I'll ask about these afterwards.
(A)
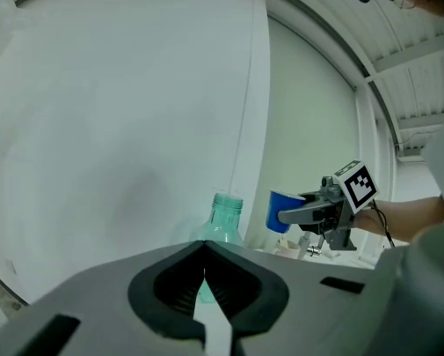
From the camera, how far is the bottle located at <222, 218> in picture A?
about 265 millimeters
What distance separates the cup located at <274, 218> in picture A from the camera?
about 243 millimeters
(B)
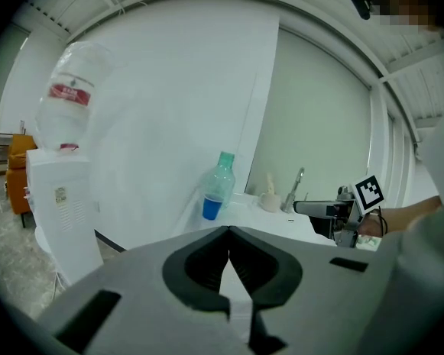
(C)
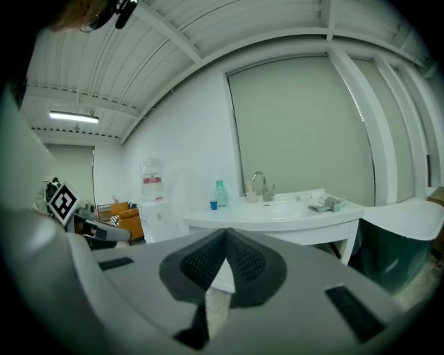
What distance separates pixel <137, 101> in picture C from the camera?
about 1667 millimeters
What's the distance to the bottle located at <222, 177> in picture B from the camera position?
about 477 millimeters
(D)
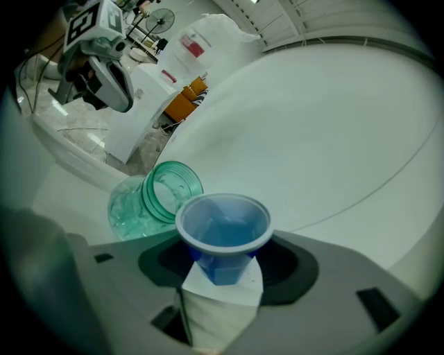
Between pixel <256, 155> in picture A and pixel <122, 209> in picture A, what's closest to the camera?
pixel <122, 209> in picture A
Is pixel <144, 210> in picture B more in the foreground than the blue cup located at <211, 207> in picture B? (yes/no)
no
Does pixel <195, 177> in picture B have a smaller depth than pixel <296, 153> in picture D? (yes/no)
no
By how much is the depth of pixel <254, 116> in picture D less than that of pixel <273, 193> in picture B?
261 millimeters
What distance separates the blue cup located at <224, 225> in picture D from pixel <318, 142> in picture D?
about 202 millimeters
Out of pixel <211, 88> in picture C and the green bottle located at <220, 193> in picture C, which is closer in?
the green bottle located at <220, 193> in picture C
